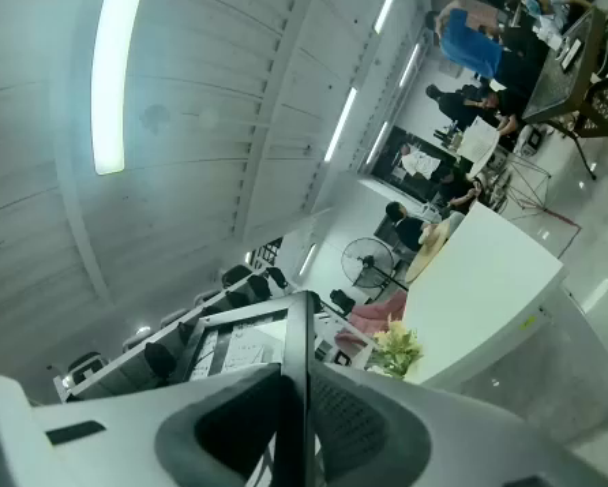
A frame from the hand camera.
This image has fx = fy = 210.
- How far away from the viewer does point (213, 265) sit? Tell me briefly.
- Approximately 2.70 m.
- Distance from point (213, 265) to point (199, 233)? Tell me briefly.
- Somewhere around 0.50 m.
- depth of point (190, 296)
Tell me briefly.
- About 2.63 m from the camera.
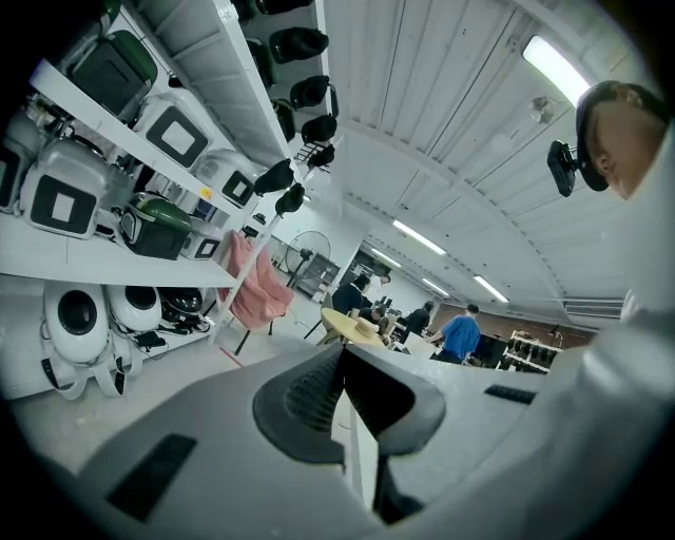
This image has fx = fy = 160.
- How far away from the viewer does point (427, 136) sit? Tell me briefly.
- Approximately 1.41 m.
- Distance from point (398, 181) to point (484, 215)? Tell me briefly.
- Somewhere around 1.47 m.
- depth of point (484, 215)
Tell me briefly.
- About 1.63 m from the camera.
